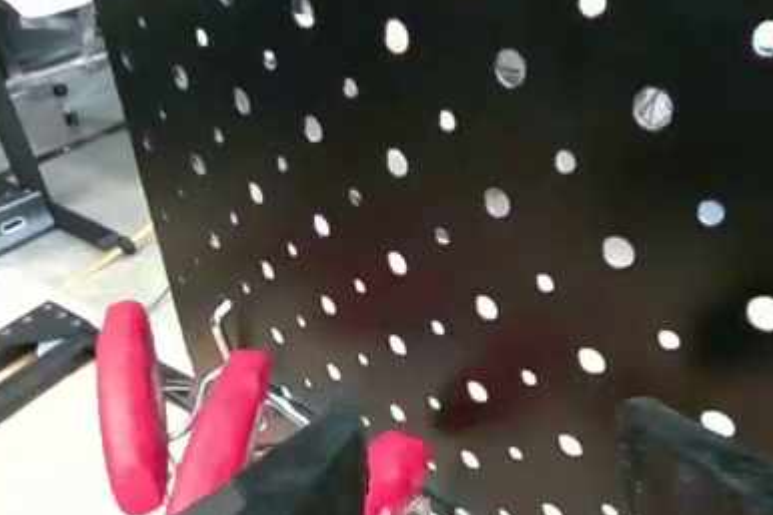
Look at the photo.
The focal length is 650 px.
Along the gripper's pointing direction, the red handle seen at (131, 399) lies ahead of the fingertips by 57 mm.
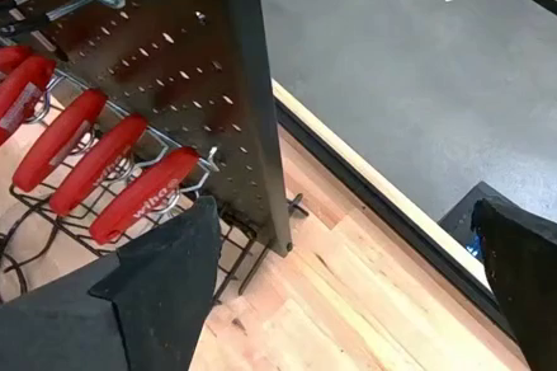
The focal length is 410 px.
Along the gripper's pointing direction, the red T-key seen at (58, 137) lies ahead of the fingertips by 141 mm.
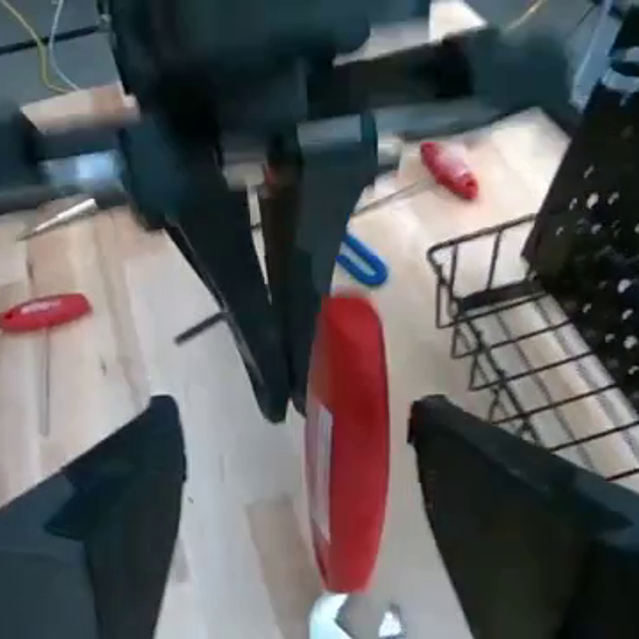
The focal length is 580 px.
Along the gripper's pointing direction, the red handle seen at (48, 311) lies ahead of the fingertips by 360 mm.
